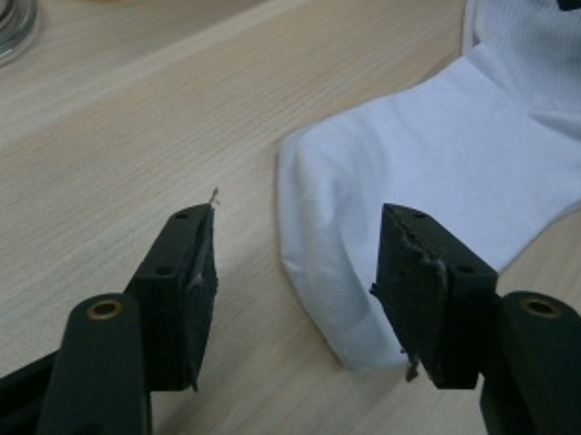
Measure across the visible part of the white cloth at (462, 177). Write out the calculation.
True size ≈ 8.3 cm
Edge pixels: (395, 96), (521, 250)
Size in the image = sqrt((521 - 395)^2 + (250 - 96)^2) = 199 px
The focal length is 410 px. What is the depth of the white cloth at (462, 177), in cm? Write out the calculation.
Distance from the camera = focal length * true size / size in the image = 410 * 8.3 / 199 = 17.1 cm
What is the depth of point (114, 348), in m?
0.057
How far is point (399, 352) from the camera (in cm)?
13.0
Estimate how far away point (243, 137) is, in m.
0.160
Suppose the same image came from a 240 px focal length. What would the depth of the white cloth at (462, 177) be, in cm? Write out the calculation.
Distance from the camera = focal length * true size / size in the image = 240 * 8.3 / 199 = 10.0 cm
